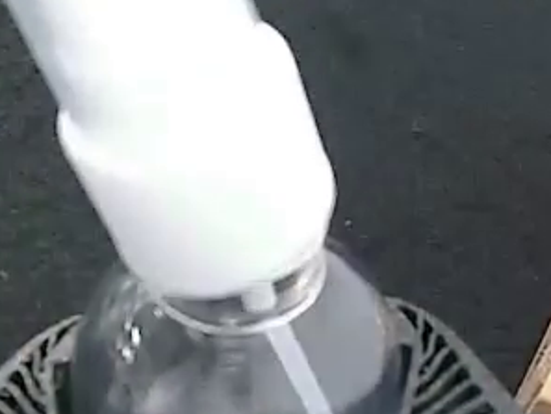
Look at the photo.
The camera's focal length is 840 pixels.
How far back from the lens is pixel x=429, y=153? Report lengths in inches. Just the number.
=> 10.6
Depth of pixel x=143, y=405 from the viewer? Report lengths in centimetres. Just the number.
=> 10.1
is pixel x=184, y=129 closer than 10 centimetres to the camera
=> yes
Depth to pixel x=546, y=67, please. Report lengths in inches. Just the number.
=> 11.9
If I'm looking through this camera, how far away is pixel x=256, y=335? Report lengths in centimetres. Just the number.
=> 9.6
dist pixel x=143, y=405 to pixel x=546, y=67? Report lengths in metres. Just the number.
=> 0.242
